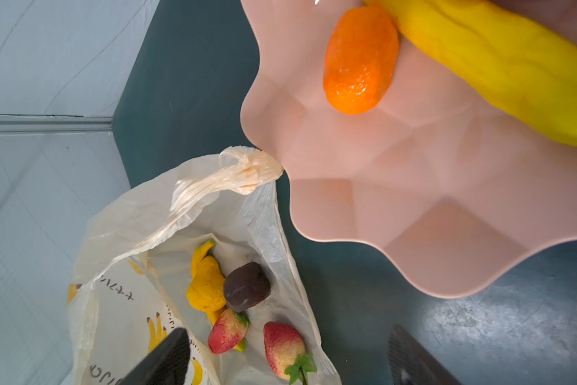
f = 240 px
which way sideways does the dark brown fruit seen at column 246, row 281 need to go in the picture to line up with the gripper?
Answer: Right
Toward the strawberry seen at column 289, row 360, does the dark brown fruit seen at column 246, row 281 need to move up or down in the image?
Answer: Down
